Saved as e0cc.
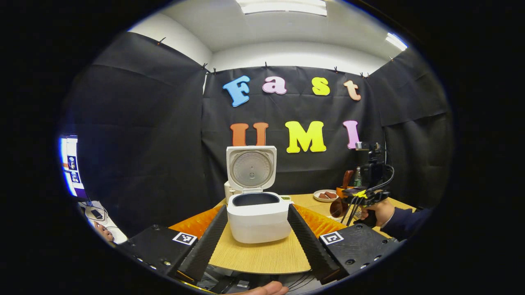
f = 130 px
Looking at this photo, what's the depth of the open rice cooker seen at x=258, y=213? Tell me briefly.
Looks like 31.9 cm.
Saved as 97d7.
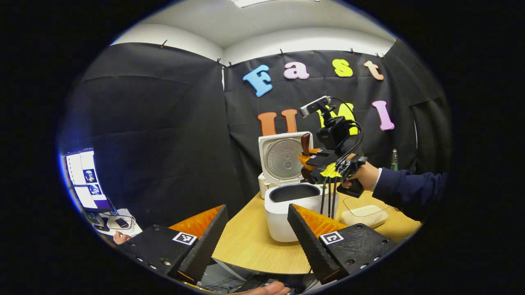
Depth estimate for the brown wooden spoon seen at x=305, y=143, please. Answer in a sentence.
I'd say 36.4 cm.
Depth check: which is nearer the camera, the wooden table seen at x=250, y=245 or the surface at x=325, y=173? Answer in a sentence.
The surface at x=325, y=173 is nearer.
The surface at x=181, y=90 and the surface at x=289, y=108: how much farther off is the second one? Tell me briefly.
Roughly 27.7 cm.
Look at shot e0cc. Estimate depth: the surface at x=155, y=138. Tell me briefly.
About 62.8 cm.
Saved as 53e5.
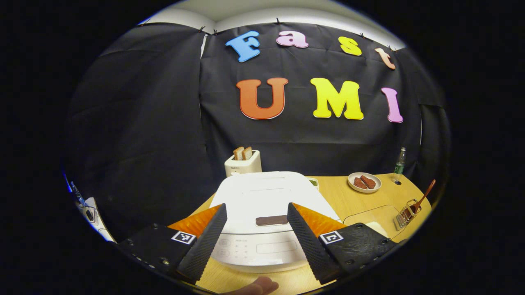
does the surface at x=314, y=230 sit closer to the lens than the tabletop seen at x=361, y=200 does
Yes
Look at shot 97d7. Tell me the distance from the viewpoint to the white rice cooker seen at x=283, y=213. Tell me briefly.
Depth: 28.2 cm.
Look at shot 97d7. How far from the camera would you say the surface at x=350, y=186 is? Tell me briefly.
26.8 cm.
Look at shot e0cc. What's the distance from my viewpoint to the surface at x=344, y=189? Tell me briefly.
About 35.9 cm from the camera.
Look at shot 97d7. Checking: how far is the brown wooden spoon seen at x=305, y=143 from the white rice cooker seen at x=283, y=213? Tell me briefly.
Approximately 22.6 cm.
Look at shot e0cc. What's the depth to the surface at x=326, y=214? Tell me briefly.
Roughly 53.9 cm from the viewpoint.
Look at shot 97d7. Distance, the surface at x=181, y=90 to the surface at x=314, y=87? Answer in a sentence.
I get 102.5 cm.
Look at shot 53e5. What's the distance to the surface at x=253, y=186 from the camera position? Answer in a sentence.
The camera is 28.3 cm from the surface at x=253, y=186.
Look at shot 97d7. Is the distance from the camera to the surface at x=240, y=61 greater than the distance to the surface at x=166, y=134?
Yes
